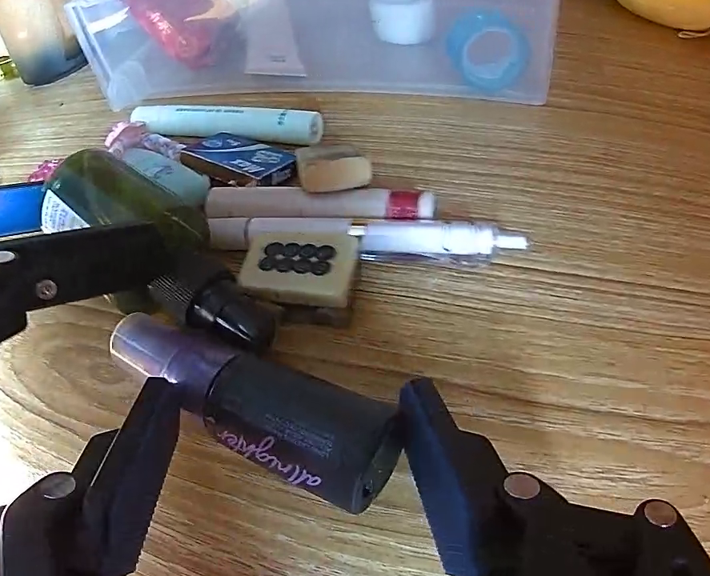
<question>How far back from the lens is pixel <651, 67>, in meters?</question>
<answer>Its depth is about 0.232 meters.</answer>
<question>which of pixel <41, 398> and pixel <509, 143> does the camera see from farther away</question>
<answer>Farther: pixel <509, 143></answer>
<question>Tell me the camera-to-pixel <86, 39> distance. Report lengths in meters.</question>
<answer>Pixel <86, 39> sits about 0.224 meters away.</answer>
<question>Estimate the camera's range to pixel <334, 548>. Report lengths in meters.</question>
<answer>The depth is 0.108 meters.</answer>
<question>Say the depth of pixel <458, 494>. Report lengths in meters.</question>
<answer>Looks like 0.079 meters.</answer>
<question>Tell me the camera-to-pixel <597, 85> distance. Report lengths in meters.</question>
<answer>About 0.222 meters.</answer>
